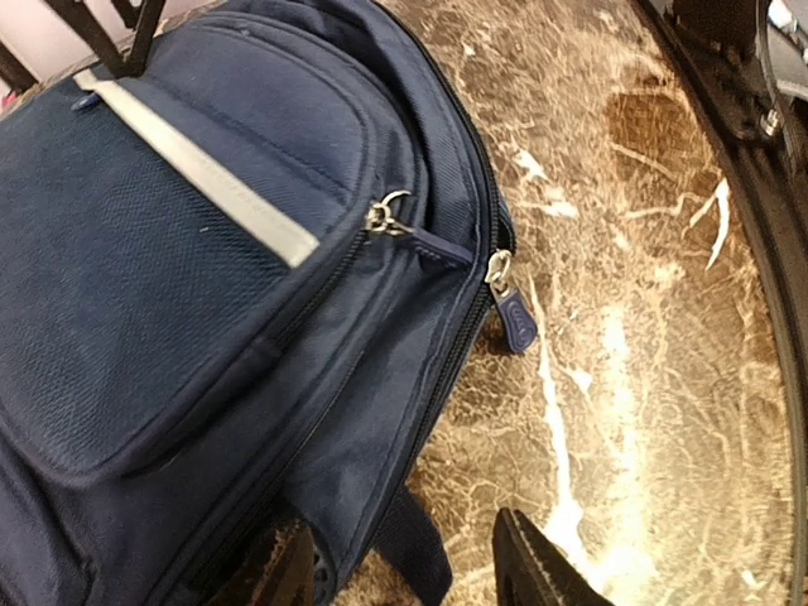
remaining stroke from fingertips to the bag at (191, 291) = 42mm
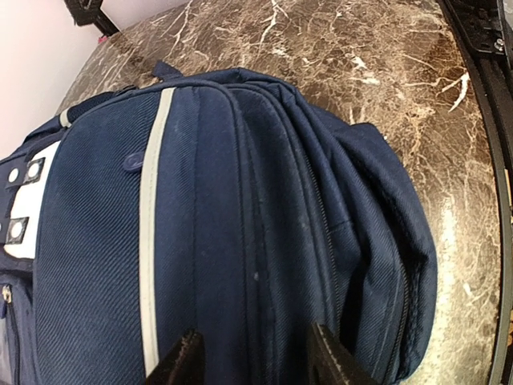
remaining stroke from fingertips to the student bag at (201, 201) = 54mm
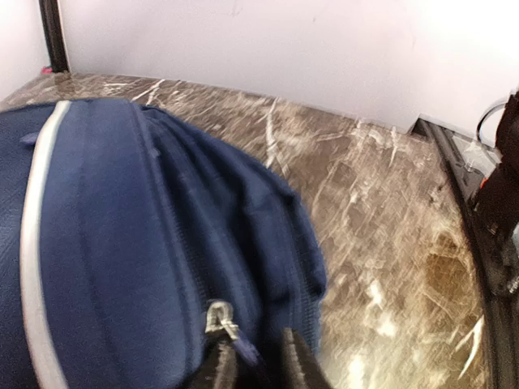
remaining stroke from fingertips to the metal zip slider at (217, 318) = 7mm
